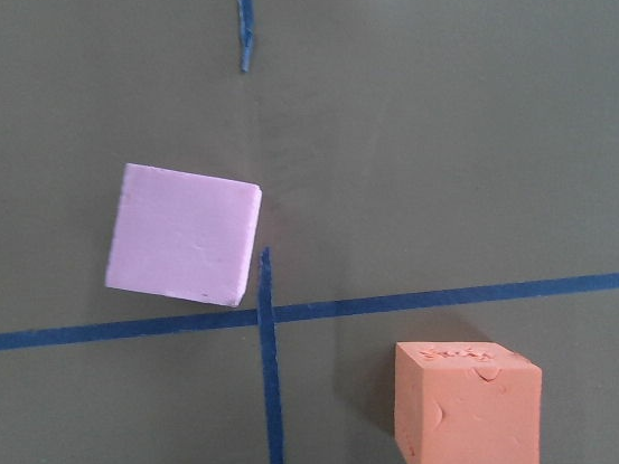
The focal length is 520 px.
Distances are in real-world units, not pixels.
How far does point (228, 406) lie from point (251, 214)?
0.126 m

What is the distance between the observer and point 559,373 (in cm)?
31.7

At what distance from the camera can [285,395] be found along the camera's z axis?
306 mm

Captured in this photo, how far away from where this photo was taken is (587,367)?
0.318 meters

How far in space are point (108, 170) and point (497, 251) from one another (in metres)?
0.234

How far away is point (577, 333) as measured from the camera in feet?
1.041

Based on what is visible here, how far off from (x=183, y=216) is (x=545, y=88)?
22.8 centimetres

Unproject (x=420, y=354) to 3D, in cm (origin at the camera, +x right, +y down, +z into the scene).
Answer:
(5.9, 6.6, 27.7)

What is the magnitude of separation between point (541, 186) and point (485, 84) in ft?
0.231

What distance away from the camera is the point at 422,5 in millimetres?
309

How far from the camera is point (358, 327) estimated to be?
308mm

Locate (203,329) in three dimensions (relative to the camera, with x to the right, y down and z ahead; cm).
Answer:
(-6.2, 5.7, 30.3)

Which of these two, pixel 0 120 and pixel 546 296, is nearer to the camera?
pixel 0 120

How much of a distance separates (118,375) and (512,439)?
0.214 meters

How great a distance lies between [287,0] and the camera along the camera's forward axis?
0.304m

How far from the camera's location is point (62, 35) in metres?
0.296

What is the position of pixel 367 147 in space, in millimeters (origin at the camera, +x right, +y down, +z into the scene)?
(34, -50, 308)

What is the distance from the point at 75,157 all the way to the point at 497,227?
0.250 m

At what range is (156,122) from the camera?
30.0cm

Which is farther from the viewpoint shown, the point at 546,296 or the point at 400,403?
the point at 546,296
